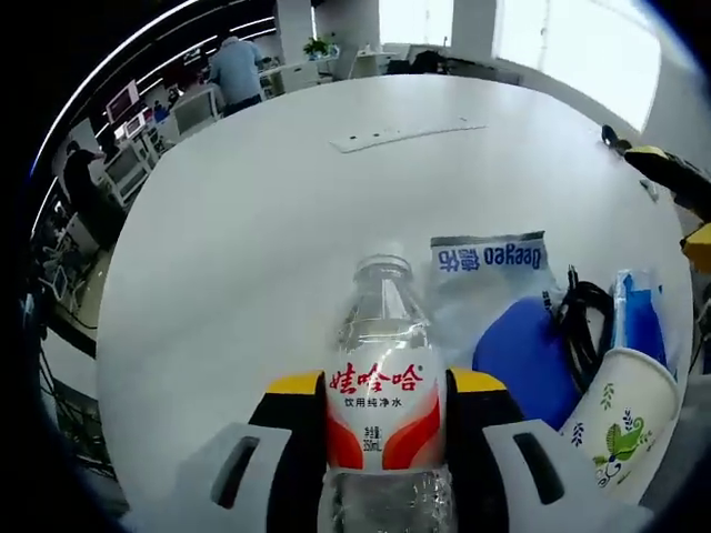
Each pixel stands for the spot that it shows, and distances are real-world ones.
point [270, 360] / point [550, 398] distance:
0.182 m
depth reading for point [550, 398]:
0.101 m
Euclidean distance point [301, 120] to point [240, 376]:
0.443 m
